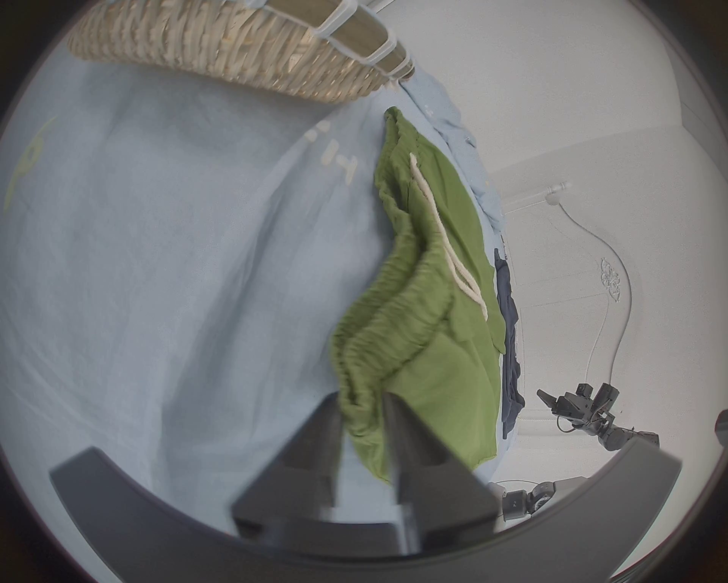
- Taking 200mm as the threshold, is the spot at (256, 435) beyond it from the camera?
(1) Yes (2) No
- (2) No
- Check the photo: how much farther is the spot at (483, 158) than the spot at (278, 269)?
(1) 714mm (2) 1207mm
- (2) 1207mm
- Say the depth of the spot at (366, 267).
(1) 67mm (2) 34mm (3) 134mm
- (3) 134mm
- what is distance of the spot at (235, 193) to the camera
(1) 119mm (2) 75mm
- (2) 75mm
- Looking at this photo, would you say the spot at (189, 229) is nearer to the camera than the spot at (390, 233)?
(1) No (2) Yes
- (2) Yes
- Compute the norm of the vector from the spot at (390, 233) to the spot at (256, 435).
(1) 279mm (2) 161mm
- (2) 161mm
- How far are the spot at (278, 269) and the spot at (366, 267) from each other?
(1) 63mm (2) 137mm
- (1) 63mm
